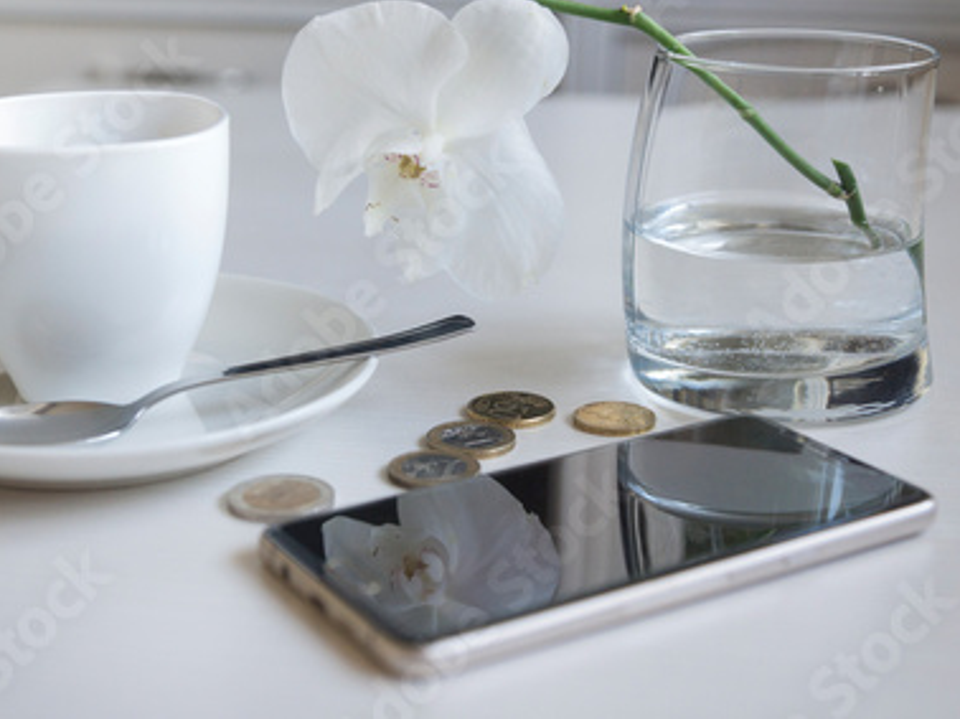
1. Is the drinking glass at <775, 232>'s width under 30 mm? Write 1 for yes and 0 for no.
0
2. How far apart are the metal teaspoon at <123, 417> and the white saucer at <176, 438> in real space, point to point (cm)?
1.4 cm.
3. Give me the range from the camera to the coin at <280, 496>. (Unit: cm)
51.0 cm.
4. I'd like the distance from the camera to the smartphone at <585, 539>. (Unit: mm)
475 mm.
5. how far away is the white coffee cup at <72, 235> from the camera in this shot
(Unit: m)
0.523 m.
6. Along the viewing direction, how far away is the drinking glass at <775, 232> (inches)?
22.7 in.
